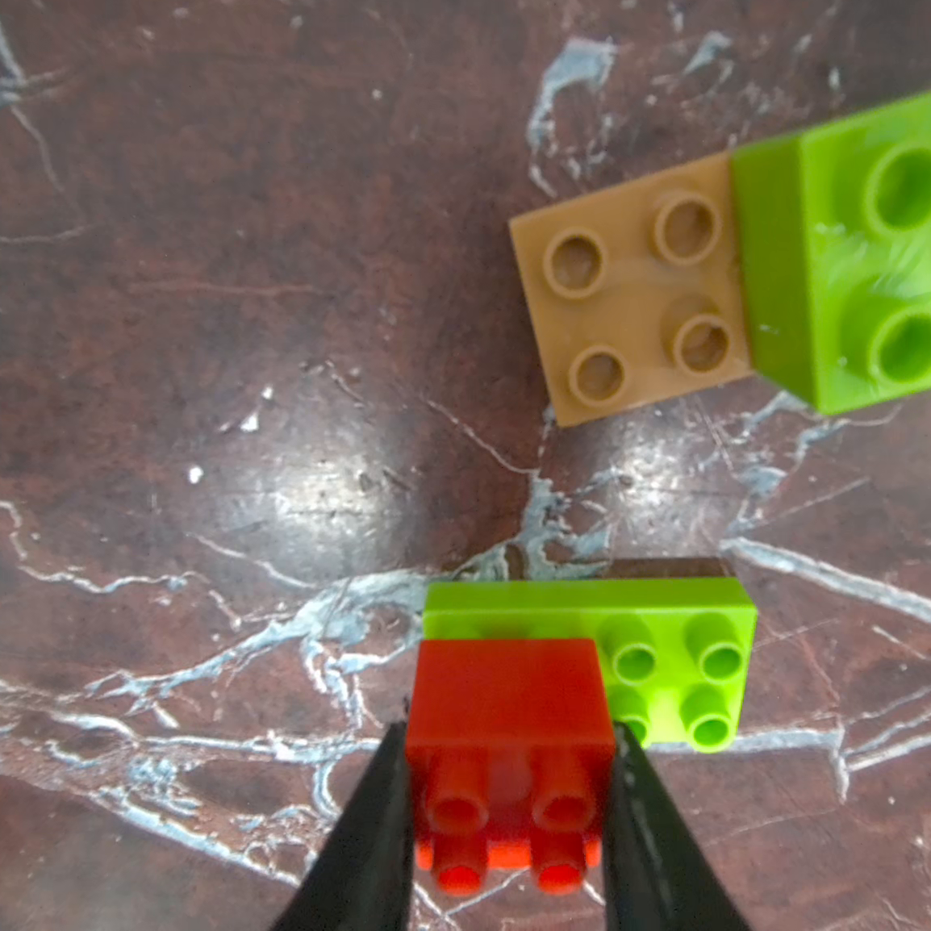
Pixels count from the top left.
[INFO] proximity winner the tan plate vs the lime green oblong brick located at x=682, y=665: tan plate
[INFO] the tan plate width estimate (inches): 1.2
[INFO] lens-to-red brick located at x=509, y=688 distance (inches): 3.5
